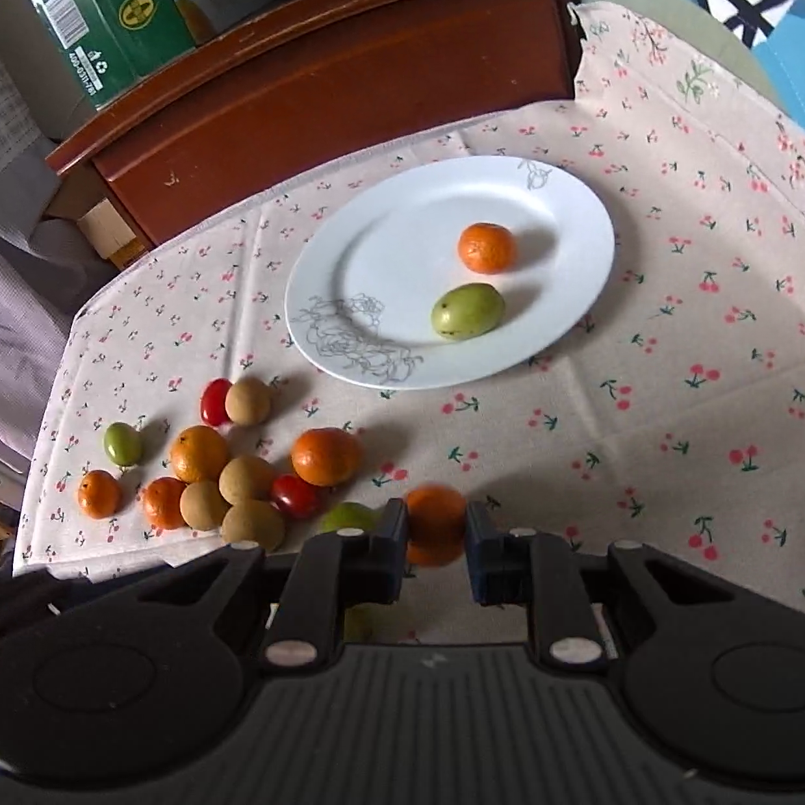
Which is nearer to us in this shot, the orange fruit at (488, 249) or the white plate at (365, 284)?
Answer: the orange fruit
